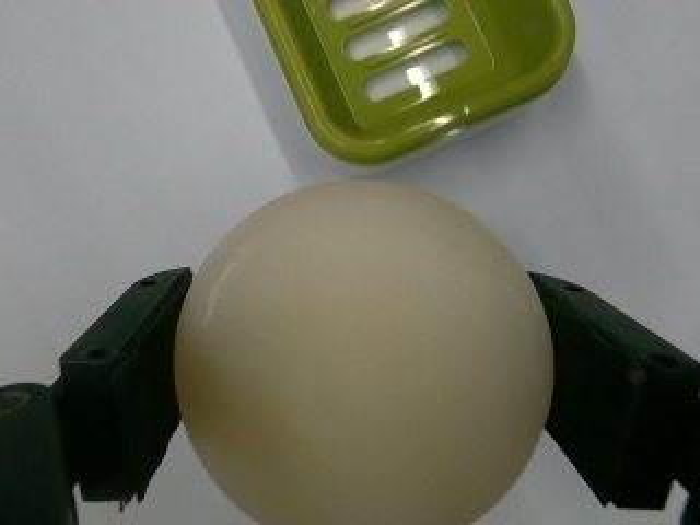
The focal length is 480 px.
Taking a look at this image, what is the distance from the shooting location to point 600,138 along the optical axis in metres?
0.194

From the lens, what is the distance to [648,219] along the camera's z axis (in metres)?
0.195

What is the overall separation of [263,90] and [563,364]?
5.95 inches

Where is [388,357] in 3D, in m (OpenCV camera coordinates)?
(0.006, 0.015, 0.076)

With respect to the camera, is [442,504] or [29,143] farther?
[29,143]

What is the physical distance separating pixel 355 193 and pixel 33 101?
175 millimetres

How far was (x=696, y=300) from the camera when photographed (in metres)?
0.196

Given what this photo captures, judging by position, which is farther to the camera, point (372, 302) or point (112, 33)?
point (112, 33)

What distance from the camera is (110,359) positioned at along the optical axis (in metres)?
0.063

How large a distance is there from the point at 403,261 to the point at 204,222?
13.0cm

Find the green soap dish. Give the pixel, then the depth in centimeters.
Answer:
[423,75], 18.5 centimeters

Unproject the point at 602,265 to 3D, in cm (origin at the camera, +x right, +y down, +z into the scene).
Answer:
(9.7, 0.1, 19.4)

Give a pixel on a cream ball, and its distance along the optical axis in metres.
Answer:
[364, 355], 0.075 metres

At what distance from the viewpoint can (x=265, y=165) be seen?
18.8 centimetres

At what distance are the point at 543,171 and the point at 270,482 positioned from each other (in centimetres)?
16.2

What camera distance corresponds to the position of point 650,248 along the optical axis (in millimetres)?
195

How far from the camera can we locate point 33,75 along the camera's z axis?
0.603 ft

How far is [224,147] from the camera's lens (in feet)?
0.613
